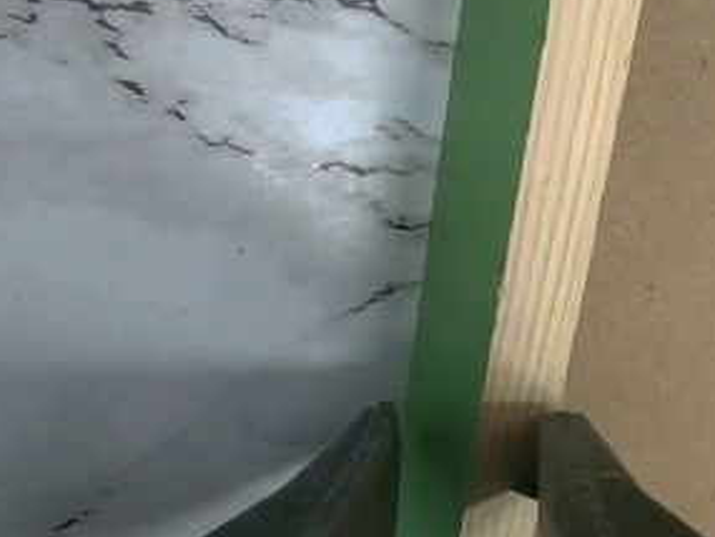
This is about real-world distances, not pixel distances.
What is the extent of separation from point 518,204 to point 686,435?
0.074 m

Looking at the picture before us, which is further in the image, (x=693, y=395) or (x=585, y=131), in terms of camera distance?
(x=693, y=395)

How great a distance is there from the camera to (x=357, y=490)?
0.358 feet

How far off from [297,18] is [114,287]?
4.1 cm

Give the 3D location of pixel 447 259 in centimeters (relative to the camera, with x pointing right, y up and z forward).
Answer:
(1.4, 0.1, 14.7)

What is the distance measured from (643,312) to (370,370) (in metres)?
0.052

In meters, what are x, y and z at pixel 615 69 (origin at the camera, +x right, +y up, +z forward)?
(0.037, 0.028, 0.137)

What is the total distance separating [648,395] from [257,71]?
9.6 centimetres

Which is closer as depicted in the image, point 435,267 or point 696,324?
point 435,267

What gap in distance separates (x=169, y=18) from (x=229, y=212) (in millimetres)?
26

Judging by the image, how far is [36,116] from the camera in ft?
0.391

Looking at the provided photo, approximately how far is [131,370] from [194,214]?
0.89 inches

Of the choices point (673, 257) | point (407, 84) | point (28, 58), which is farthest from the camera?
point (673, 257)

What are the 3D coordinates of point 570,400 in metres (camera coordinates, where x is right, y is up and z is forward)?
(0.039, -0.024, 0.174)

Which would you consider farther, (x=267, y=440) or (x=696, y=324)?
(x=696, y=324)

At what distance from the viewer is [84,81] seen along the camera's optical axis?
12.0 centimetres

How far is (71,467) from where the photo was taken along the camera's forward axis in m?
0.137

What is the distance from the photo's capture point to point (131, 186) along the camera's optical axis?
0.416 feet

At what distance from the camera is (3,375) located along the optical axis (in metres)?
0.128

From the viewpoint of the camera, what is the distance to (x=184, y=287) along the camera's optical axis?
0.442ft

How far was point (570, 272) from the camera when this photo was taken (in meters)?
0.146

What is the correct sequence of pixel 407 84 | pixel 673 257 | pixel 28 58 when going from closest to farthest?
pixel 28 58
pixel 407 84
pixel 673 257

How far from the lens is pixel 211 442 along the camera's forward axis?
145 mm
